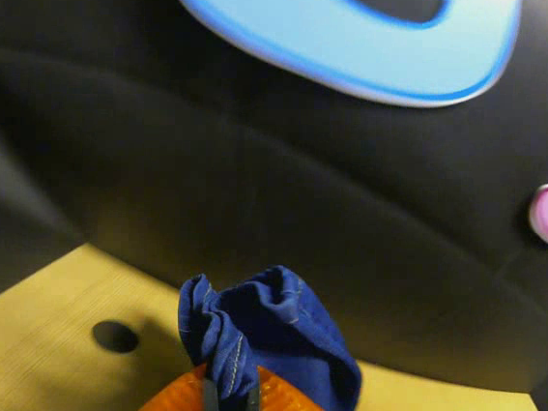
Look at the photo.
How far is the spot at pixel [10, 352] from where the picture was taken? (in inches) 5.9
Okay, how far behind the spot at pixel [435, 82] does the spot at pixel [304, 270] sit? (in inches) 3.8
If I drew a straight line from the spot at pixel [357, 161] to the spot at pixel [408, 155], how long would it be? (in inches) 1.5
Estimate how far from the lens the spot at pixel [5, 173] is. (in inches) 9.2
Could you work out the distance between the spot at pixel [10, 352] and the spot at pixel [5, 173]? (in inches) 8.2
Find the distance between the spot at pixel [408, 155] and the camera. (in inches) 8.1
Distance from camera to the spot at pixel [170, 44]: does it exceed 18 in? No.
